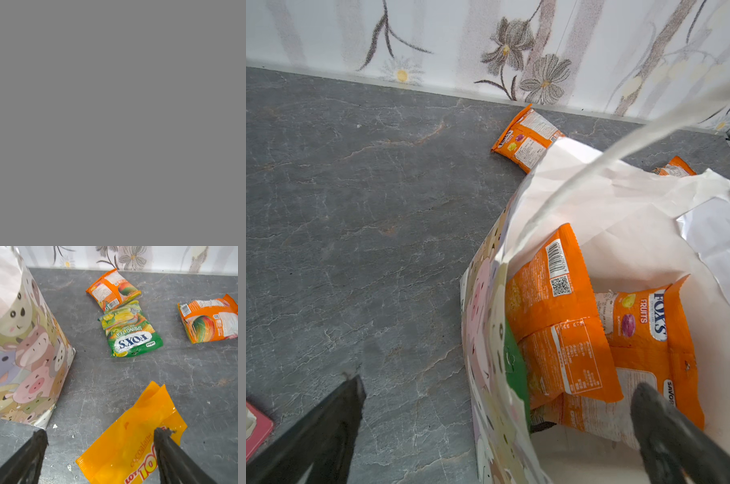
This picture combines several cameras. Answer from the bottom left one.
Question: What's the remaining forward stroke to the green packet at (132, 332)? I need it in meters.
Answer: About 0.278m

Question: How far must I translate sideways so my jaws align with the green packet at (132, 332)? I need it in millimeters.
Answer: Right: 89mm

